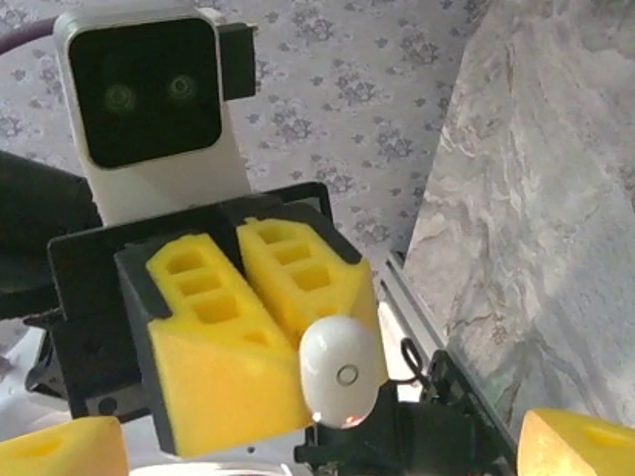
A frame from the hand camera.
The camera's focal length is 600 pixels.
the earbud at pixel (342, 370)/the surface at (150, 368) farther from lens ... the surface at (150, 368)
the surface at (330, 167) z distance from camera ... 0.739m
the surface at (332, 0) distance from lens ... 0.664m
camera-nearest of the surface at (586, 210) and the surface at (19, 392) ... the surface at (19, 392)
the surface at (429, 412) depth from viewpoint ... 0.499m
depth reading for the surface at (506, 262) ... 0.510m
est. distance the surface at (429, 412) to the earbud at pixel (342, 370) ... 0.413m
